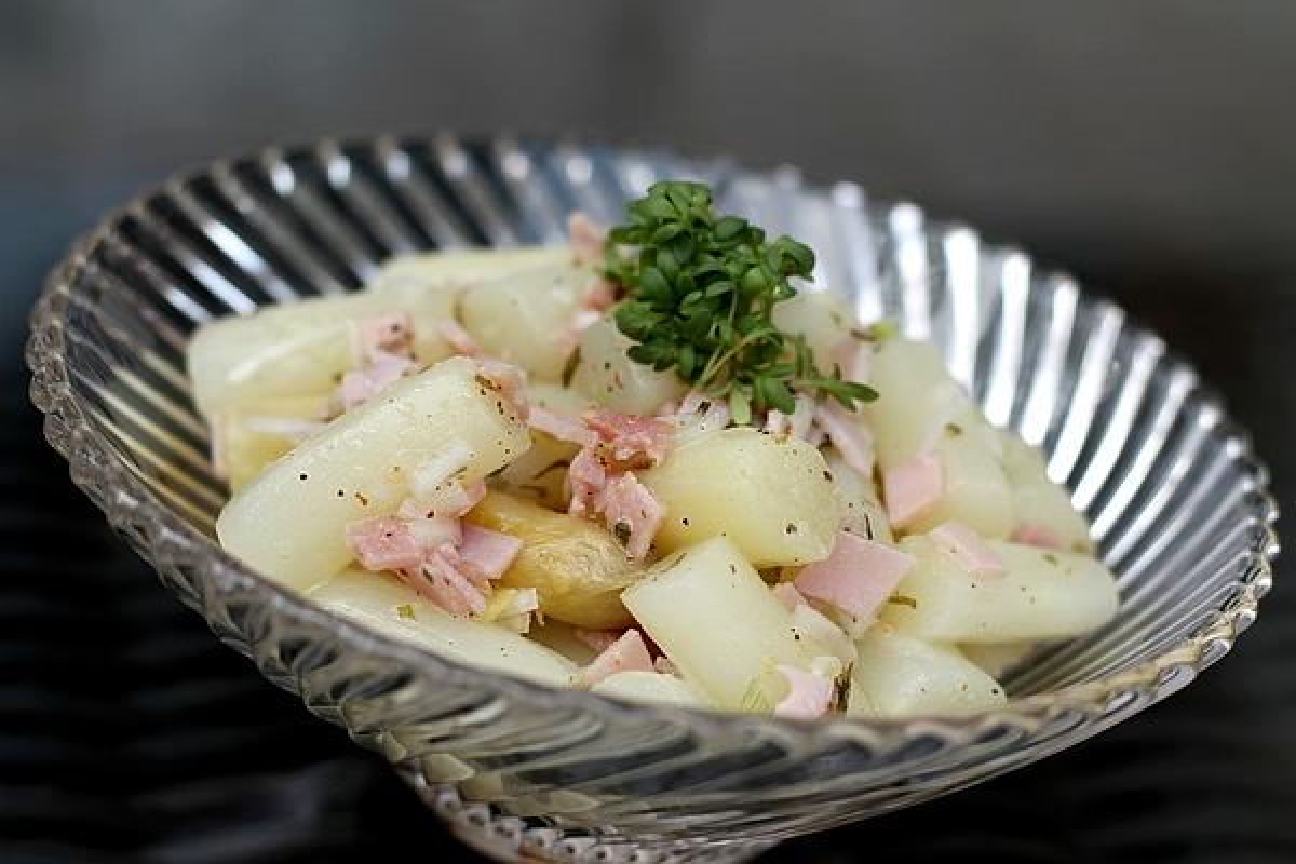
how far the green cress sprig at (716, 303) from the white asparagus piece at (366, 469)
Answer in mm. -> approx 55 millimetres
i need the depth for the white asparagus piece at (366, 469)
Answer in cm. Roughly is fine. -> 33 centimetres.
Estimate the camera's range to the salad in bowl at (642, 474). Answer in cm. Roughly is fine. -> I'd say 34 centimetres.
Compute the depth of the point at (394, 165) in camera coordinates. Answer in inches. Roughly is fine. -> Somewhere near 18 inches.
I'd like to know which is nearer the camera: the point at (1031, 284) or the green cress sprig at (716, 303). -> The green cress sprig at (716, 303), it seems.
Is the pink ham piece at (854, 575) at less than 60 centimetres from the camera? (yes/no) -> yes
